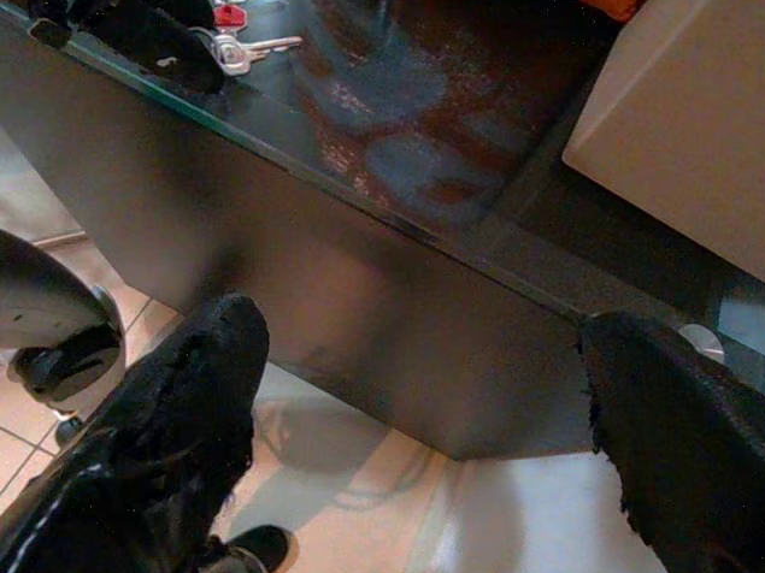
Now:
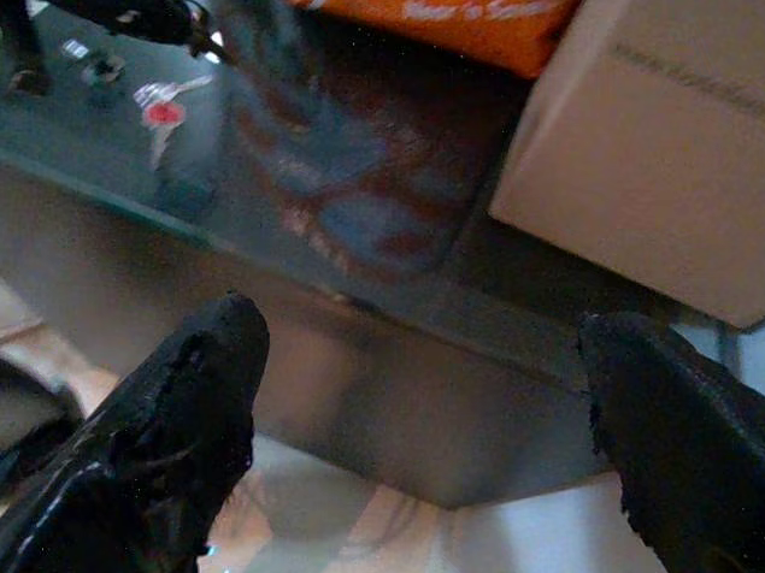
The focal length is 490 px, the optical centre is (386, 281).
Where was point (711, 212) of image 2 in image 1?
out of view
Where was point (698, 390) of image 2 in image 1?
on the gripper
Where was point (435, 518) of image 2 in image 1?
[442, 468]
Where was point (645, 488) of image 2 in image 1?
on the gripper
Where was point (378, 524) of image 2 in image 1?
[390, 464]
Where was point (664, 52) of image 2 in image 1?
out of view
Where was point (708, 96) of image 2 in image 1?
out of view
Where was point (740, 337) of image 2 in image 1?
out of view
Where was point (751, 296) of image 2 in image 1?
out of view
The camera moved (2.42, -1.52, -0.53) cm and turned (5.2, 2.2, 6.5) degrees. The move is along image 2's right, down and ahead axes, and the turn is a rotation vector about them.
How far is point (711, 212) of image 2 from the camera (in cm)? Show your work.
In image 1: out of view, so can't triangulate
Depth by eye ≈ 24.4 cm
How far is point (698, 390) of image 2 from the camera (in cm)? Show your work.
In image 1: it moves with the camera, so can't triangulate
Depth by eye ≈ 6.8 cm
